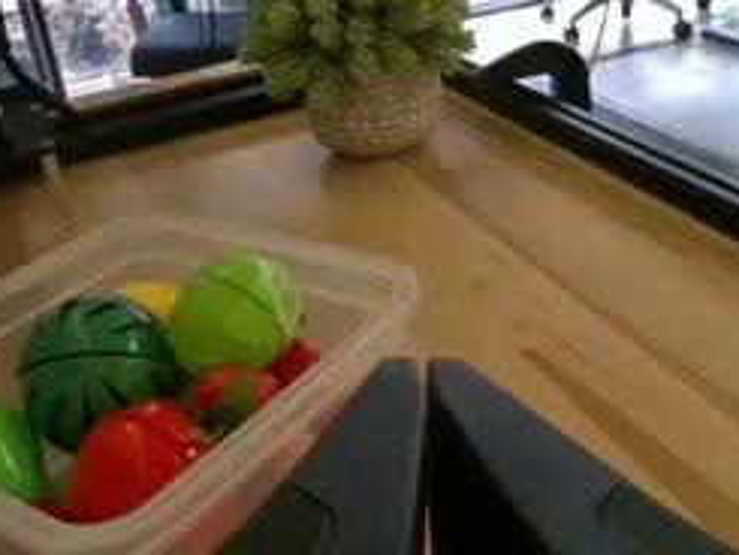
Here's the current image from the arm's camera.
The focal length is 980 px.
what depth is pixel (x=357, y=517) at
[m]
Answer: 0.07 metres
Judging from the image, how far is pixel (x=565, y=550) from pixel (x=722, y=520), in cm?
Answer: 29 centimetres
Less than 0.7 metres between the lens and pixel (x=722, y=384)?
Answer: yes
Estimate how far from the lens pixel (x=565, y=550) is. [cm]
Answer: 7 centimetres
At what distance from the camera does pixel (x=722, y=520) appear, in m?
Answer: 0.33 metres
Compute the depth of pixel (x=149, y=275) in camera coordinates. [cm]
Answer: 44 centimetres
